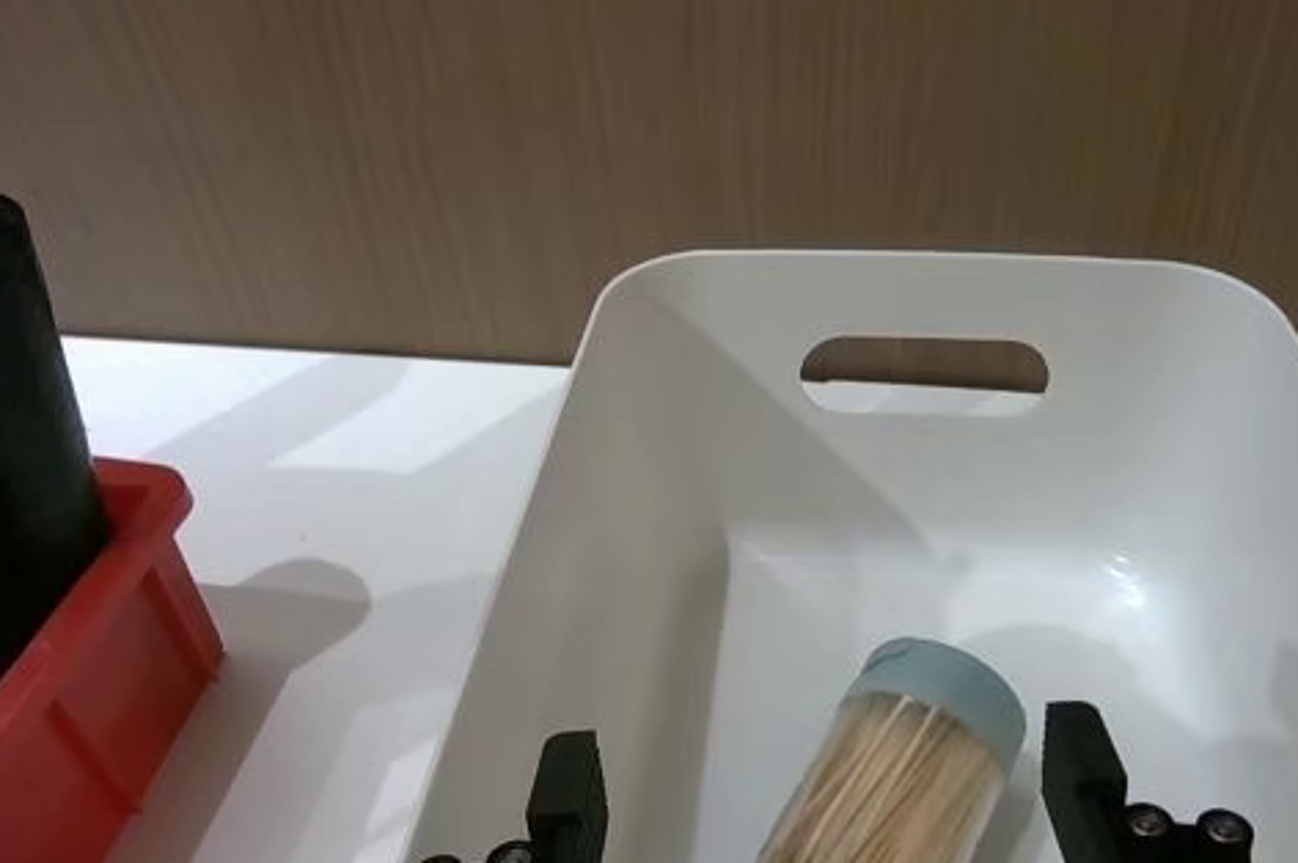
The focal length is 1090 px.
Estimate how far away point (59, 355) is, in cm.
27.0
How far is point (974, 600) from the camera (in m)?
0.37
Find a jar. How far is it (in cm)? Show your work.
Pixel: (889, 836)
Opposite edges: (804, 775), (971, 859)
Size in pixels = sqrt((971 - 804)**2 + (859 - 775)**2) = 187 px
Real size ~ 4.6 cm
Depth = focal length * real size / size in pixels = 1090 * 4.6 / 187 = 26.8 cm
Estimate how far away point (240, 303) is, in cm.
48.4
